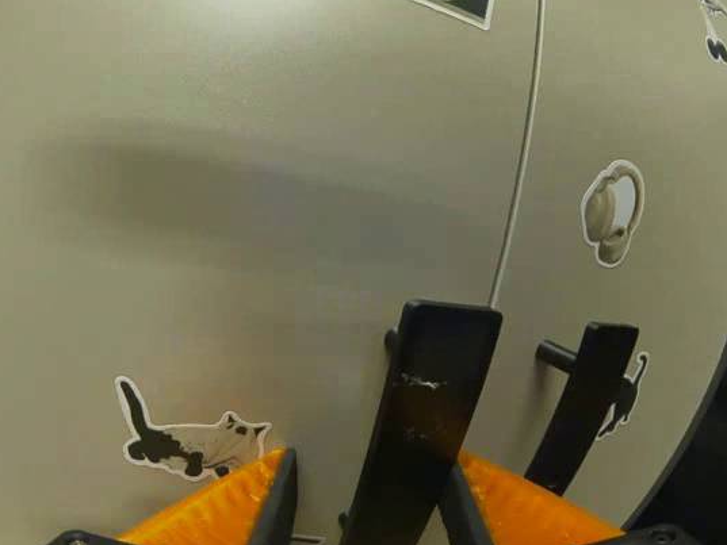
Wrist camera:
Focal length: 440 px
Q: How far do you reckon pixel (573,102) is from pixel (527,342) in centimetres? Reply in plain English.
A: It comes to 11.4 cm.
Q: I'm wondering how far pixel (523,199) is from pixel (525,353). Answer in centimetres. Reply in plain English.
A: Looks like 7.1 cm.
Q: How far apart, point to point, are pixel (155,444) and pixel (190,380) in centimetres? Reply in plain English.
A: Approximately 3.2 cm.
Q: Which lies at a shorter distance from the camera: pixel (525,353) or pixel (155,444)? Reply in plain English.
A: I'd say pixel (155,444).
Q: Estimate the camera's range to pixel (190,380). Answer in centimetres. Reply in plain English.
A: Approximately 12.3 cm.
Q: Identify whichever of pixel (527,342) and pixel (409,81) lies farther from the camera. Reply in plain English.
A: I think pixel (527,342).
